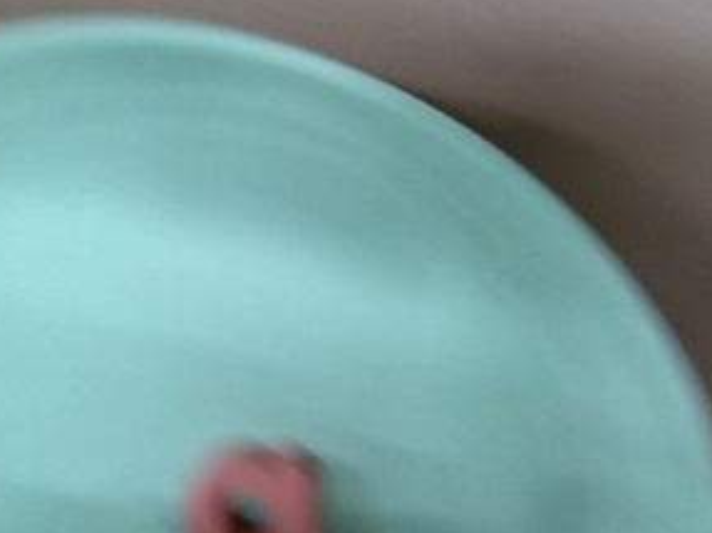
the green plate seen at (142,211) camera depth: 18 centimetres.
far object pixel (383,202) vs pixel (102,474): Pixel (102,474).
pixel (293,152) depth estimate: 17 centimetres.
